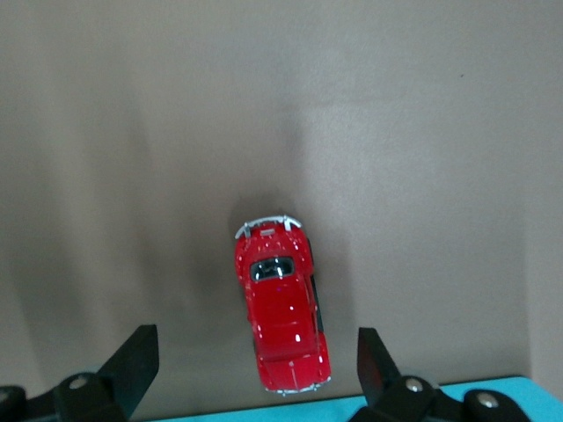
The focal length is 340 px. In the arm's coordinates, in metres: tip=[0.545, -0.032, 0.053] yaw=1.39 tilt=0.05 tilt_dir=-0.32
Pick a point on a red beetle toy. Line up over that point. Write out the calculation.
Red beetle toy: at (281, 303)
Spot straight below the gripper: (263, 314)
Gap right in the picture ≈ 0.010 m
Gap up in the picture ≈ 0.006 m
Picture right, in the arm's axes = (cos(yaw), sin(yaw)) = (cos(1.39), sin(1.39)) = (0.180, 0.984)
Picture up, in the arm's axes = (-sin(yaw), cos(yaw)) = (-0.984, 0.180)
Move = gap right × picture right + gap up × picture up = 0.010 × (0.180, 0.984) + 0.006 × (-0.984, 0.180) = (-0.004, 0.011) m
New position = tip + move = (0.545, -0.032) + (-0.004, 0.011) = (0.541, -0.021) m
Distance to move = √((-0.004)² + 0.011²) = 0.012 m
Lined up already (within 0.02 m)? 0.012 < 0.02, so yes
